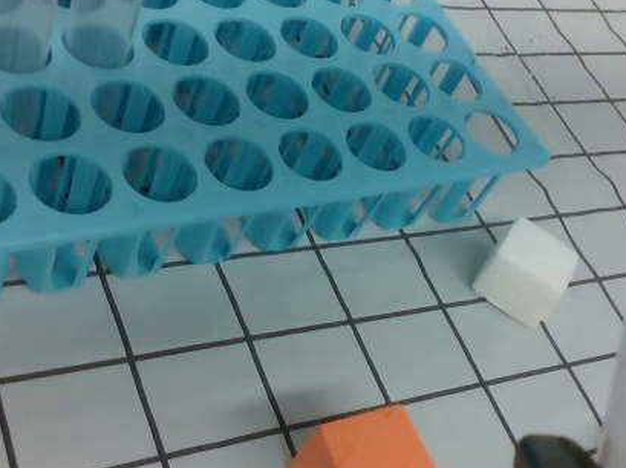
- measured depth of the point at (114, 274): 14.7in
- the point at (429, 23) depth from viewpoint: 18.6in
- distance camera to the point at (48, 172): 13.2in
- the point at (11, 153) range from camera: 12.7in
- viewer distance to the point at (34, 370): 13.0in
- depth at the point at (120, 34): 14.0in
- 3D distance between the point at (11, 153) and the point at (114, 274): 2.8in
